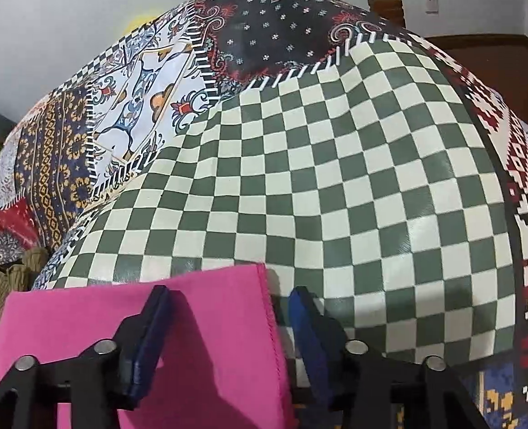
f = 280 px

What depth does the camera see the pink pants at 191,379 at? 93 mm
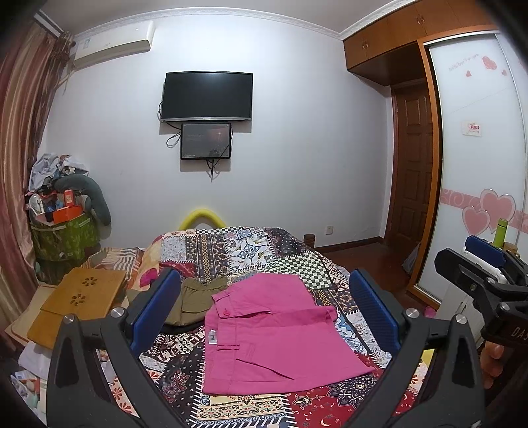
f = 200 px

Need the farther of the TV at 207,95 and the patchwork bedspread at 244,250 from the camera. The TV
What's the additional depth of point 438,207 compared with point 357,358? 728 mm
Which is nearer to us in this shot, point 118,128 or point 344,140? Point 118,128
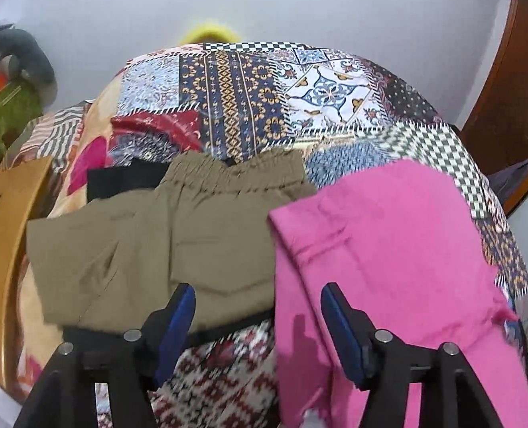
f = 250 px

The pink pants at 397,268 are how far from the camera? 167 mm
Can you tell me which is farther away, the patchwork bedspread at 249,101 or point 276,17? Point 276,17
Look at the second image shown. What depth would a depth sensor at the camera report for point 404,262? 1607 mm
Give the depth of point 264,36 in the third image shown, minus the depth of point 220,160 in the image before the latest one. -589 mm
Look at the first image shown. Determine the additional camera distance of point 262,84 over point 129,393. 146 mm
